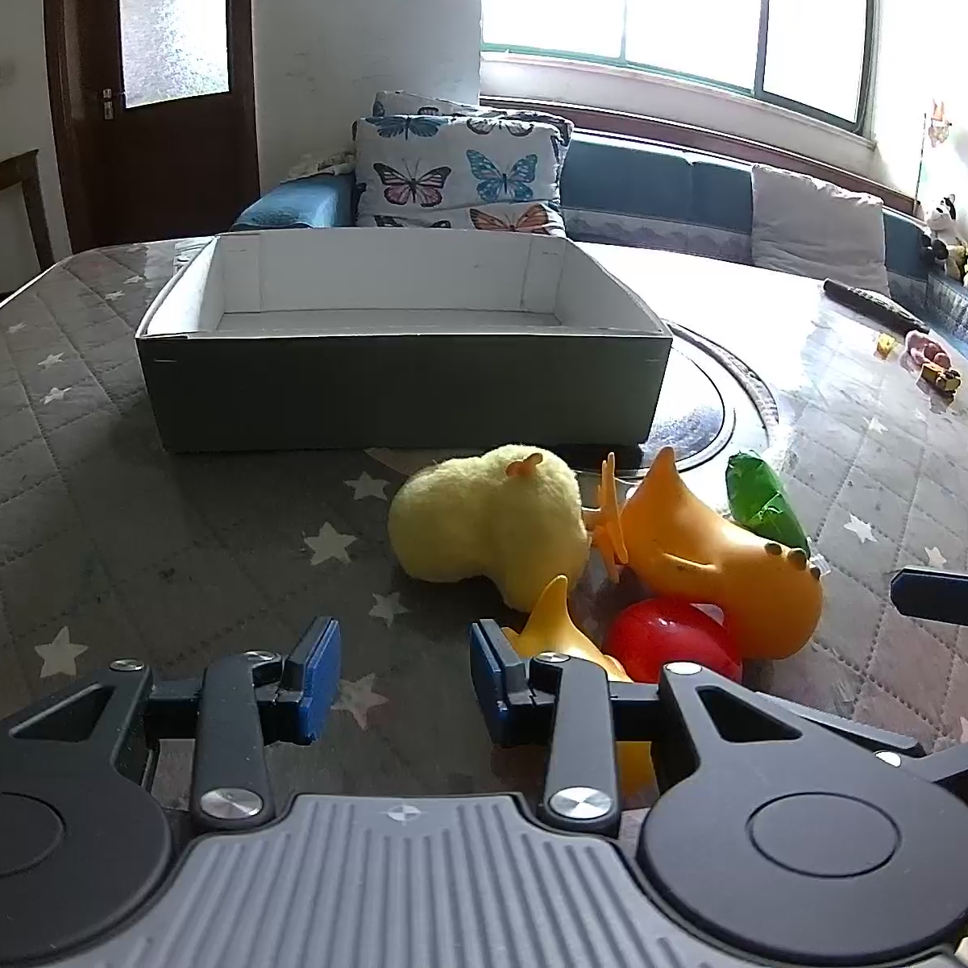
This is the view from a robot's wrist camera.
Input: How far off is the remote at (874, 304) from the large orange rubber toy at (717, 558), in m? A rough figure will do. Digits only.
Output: 0.66
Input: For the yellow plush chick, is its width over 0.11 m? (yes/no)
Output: No.
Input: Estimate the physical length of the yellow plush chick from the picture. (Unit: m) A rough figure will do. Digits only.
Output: 0.08
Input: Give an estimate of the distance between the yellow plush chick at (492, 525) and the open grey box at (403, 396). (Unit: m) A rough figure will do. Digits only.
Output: 0.10
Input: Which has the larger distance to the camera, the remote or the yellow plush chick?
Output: remote
